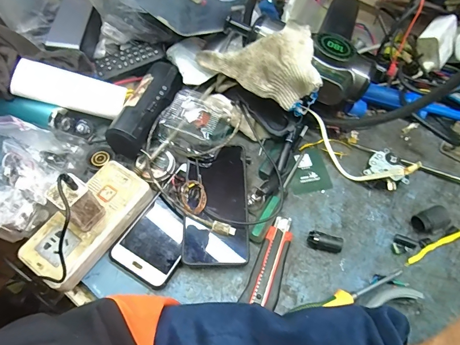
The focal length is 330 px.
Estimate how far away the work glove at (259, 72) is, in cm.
42.6
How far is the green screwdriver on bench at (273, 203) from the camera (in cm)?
42.3
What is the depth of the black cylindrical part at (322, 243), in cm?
39.4
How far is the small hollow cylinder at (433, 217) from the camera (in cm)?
40.5
